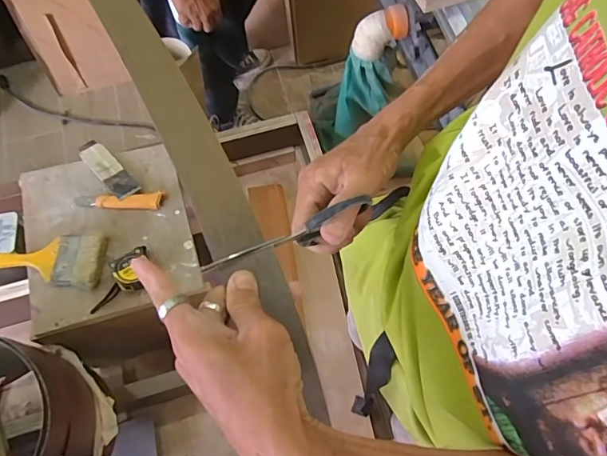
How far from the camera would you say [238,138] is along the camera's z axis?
1204 mm

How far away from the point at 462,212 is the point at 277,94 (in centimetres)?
152.1

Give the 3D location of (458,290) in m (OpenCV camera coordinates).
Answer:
(0.108, 0.043, 0.309)

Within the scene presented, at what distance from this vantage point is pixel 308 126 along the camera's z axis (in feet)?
3.972

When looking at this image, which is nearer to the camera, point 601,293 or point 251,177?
point 601,293

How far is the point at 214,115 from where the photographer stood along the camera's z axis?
4.656 feet

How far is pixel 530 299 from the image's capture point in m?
0.242

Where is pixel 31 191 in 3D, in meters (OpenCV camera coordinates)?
(-0.542, -0.073, 0.921)

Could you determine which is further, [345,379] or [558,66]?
[345,379]

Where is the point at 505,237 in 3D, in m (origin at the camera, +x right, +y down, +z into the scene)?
(0.122, 0.006, 0.269)

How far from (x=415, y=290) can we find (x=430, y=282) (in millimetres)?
29

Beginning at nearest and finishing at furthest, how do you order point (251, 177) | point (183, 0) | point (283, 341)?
point (283, 341)
point (183, 0)
point (251, 177)

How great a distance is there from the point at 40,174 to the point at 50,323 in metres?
0.315

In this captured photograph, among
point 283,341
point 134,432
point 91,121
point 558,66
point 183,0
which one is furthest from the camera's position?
point 91,121

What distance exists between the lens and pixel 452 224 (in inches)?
11.94

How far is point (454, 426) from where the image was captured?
12.93 inches

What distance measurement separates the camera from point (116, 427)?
0.842 meters

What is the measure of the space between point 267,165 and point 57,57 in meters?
0.899

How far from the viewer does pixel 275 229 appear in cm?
103.6

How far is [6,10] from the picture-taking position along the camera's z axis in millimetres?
1487

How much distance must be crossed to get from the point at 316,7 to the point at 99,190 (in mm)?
989

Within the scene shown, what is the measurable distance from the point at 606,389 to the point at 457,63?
0.923ft

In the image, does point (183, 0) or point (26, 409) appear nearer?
point (183, 0)
